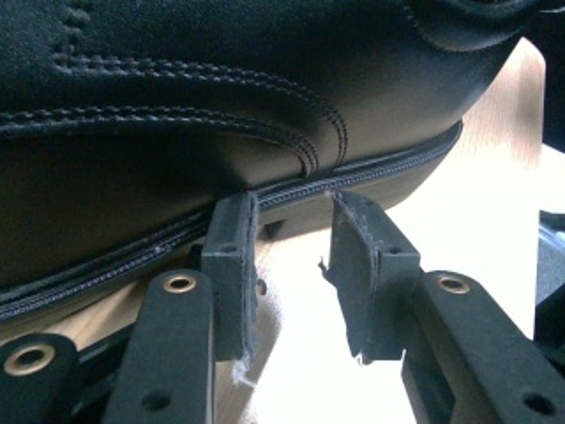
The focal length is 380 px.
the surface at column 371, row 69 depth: 11.0 centimeters
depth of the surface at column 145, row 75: 7.9 centimeters
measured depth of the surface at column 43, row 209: 8.8 centimeters
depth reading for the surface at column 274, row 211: 11.4 centimeters
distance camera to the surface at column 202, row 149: 10.0 centimeters
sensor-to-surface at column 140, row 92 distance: 8.1 centimeters
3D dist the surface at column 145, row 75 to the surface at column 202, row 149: 2.6 centimeters
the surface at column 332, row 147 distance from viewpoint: 11.8 centimeters
